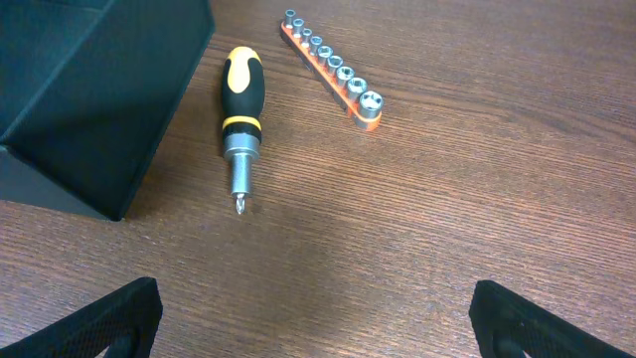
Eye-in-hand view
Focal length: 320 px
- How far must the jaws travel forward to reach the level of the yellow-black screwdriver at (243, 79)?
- Around 143 mm
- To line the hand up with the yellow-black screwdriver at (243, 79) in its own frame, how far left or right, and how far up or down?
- Left: 47 mm, up: 43 mm
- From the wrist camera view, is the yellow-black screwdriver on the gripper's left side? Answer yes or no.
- Yes
